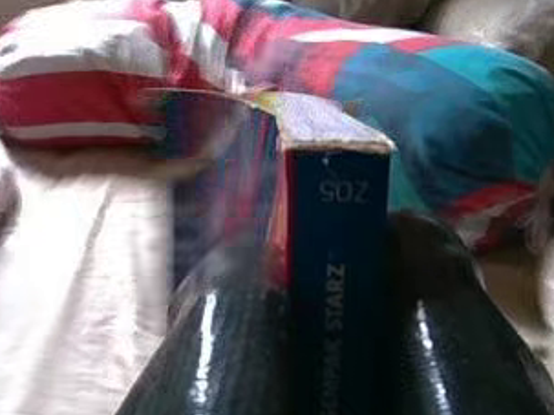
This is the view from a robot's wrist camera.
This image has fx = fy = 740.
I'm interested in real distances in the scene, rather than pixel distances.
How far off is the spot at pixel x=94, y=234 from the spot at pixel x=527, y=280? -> Close to 505 mm.
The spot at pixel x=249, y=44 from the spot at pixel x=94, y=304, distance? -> 369 mm
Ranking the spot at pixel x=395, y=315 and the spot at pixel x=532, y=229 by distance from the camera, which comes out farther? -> The spot at pixel x=532, y=229 is further away.
